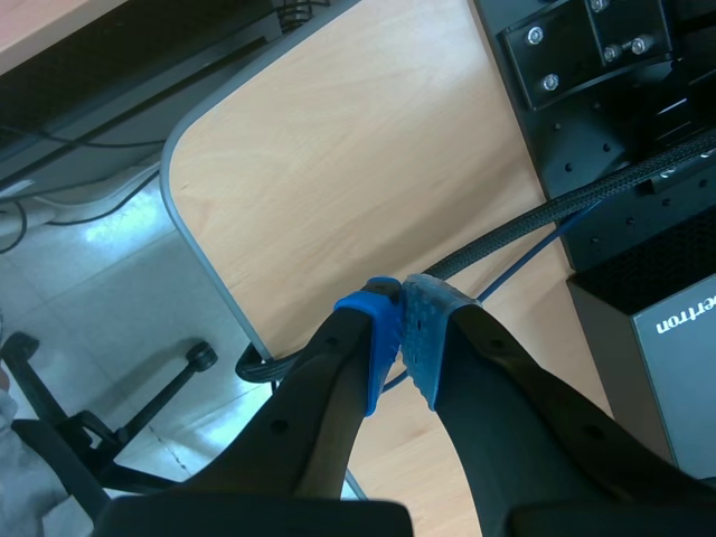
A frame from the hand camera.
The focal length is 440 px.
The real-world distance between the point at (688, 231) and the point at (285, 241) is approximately 0.292 m.
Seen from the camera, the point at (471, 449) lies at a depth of 0.095 m.
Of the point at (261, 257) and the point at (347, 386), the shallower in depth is the point at (347, 386).
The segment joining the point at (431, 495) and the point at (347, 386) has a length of 0.365 m.
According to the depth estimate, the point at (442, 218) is 0.320 m from the camera.
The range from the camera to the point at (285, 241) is 0.315 m.
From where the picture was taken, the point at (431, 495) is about 0.399 m away.
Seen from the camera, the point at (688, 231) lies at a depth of 0.316 m.
